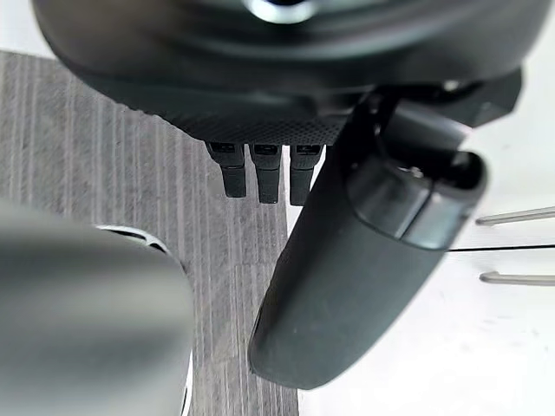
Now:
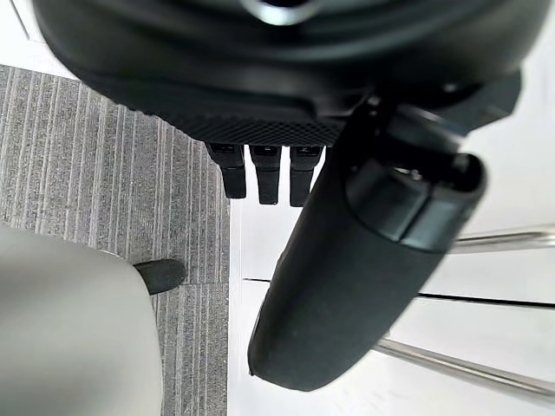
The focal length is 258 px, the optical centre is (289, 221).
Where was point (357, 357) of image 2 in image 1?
on the gripper
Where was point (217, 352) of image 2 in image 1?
hidden
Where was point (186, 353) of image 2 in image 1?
hidden
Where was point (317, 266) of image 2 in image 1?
on the gripper
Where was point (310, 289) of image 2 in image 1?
on the gripper
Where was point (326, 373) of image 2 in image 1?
on the gripper
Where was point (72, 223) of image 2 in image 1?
[166, 212]
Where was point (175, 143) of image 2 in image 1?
hidden
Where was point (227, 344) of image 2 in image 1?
hidden
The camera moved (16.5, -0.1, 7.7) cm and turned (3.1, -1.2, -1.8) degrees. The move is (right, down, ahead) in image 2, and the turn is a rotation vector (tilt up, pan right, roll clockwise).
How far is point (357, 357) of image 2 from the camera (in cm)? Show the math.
Same point in image 1: it moves with the camera, so can't triangulate
Depth by eye ≈ 6.5 cm
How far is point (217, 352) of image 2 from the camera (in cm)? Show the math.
Same point in image 1: hidden, so can't triangulate
Depth by eye ≈ 59.1 cm
